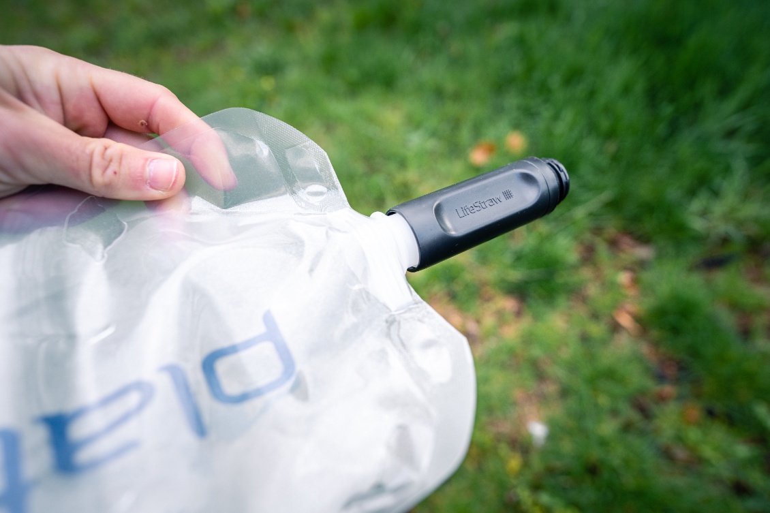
Question: Jaw opening for the lifestraw filter at <483, 208>? Roughly is fine.
Answer: From the image, the width of the lifestraw filter at <483, 208> is estimated at 4 centimeters.

Question: Find the depth of the lifestraw filter at <483, 208>. Roughly is fine.
Answer: The photo places the lifestraw filter at <483, 208> at a depth of 30 centimeters.

